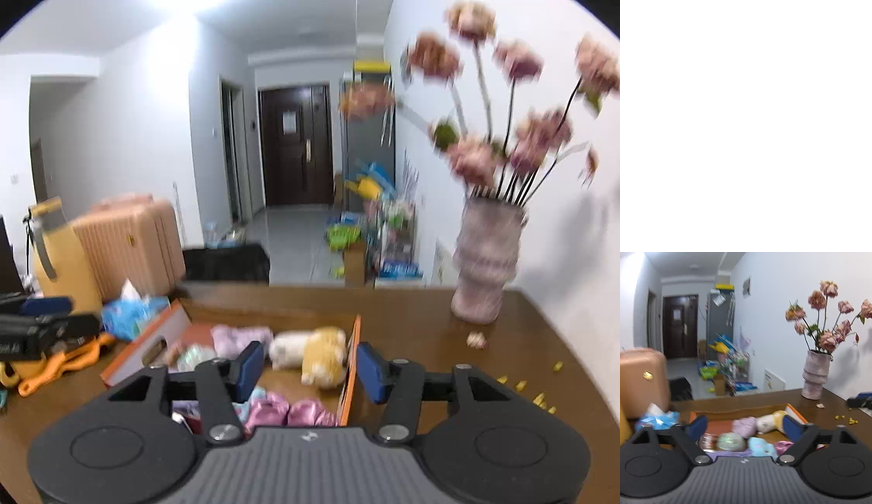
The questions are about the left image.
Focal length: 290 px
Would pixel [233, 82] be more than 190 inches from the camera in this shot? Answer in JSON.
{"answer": false}
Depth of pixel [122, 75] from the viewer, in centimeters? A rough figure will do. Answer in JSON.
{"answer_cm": 206}
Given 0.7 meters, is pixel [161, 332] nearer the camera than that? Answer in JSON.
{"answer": true}
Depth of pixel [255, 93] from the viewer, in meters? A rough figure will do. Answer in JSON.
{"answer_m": 3.99}
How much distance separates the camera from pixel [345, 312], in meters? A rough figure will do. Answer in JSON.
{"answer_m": 0.58}
